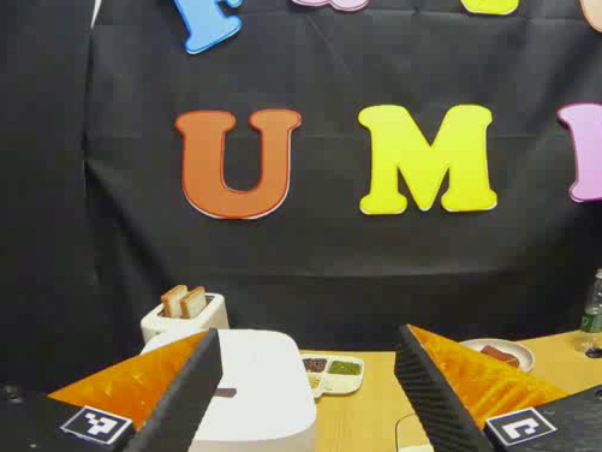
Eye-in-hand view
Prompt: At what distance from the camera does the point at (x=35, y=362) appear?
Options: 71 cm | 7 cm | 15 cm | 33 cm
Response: 71 cm

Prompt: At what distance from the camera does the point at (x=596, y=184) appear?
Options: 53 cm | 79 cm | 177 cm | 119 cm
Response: 79 cm

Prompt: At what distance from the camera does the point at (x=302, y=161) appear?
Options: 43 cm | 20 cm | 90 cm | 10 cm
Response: 90 cm

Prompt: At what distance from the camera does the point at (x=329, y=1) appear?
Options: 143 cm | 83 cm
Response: 83 cm

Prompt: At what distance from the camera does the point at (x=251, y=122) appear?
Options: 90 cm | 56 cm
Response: 90 cm

